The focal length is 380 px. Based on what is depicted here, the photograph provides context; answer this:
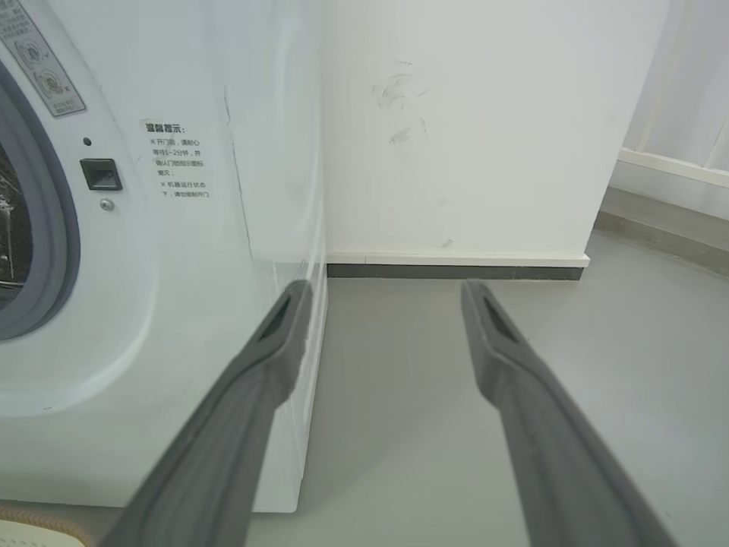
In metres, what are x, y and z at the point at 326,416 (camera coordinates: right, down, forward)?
(-0.067, 0.251, 0.664)

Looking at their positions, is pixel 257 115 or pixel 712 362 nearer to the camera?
pixel 257 115

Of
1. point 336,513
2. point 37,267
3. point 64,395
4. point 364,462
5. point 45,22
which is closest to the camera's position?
point 45,22

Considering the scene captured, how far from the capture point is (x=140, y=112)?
0.226 m

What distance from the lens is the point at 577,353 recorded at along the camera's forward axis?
78.1 cm

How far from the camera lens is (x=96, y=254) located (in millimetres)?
306

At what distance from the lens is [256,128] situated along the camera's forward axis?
284 mm

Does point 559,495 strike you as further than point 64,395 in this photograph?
No

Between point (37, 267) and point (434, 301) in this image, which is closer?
point (37, 267)

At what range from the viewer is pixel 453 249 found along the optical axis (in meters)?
0.971

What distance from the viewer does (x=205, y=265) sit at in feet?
0.934

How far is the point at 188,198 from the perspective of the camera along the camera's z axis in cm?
25.6

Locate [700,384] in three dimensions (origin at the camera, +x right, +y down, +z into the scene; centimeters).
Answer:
(67.1, 22.3, 70.5)

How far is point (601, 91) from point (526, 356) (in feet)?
3.005

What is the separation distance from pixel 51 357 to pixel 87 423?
0.080 metres

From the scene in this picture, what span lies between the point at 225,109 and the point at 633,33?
86.6 centimetres

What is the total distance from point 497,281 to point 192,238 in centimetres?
88.3

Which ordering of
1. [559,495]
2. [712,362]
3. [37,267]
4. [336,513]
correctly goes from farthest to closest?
[712,362] > [336,513] > [37,267] > [559,495]

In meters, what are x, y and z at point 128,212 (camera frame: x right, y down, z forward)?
(-0.174, -0.045, 0.282)

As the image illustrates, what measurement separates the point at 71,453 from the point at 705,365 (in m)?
1.099

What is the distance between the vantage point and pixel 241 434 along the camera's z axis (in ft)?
0.227

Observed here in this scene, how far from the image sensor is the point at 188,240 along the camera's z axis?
0.896 ft

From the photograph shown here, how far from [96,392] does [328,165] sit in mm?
640
